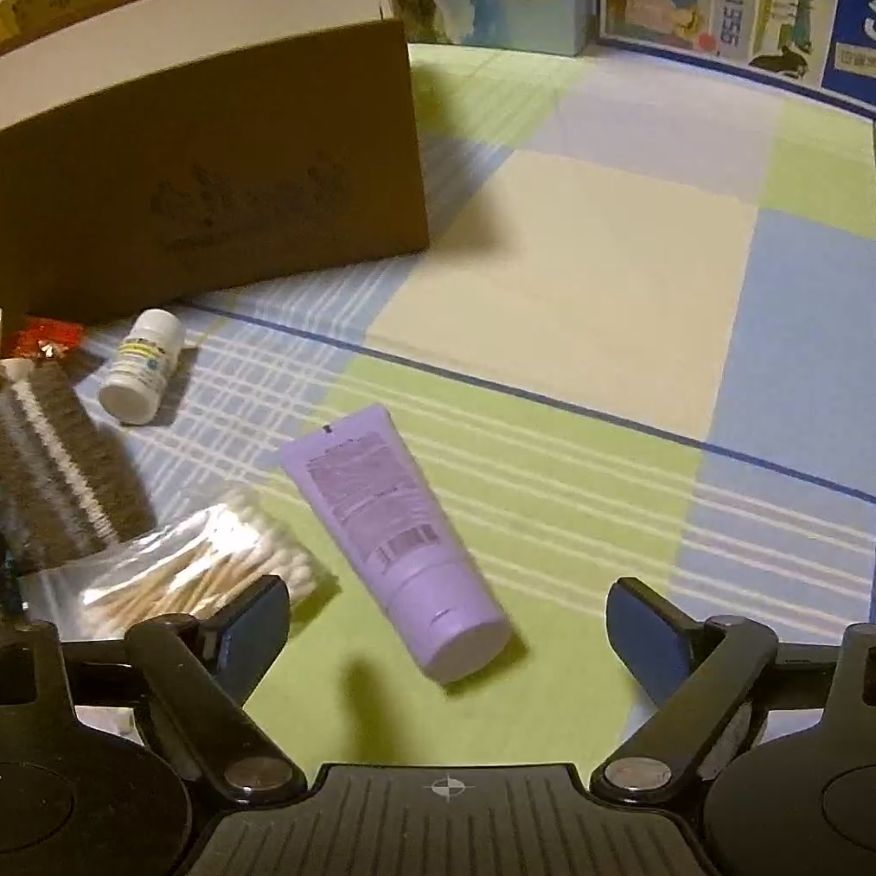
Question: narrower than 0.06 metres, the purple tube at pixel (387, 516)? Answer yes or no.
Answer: yes

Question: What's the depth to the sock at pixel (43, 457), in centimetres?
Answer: 20.5 centimetres

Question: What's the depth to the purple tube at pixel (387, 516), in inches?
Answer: 7.7 inches

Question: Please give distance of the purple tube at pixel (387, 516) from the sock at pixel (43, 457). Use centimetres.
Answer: 13.3 centimetres

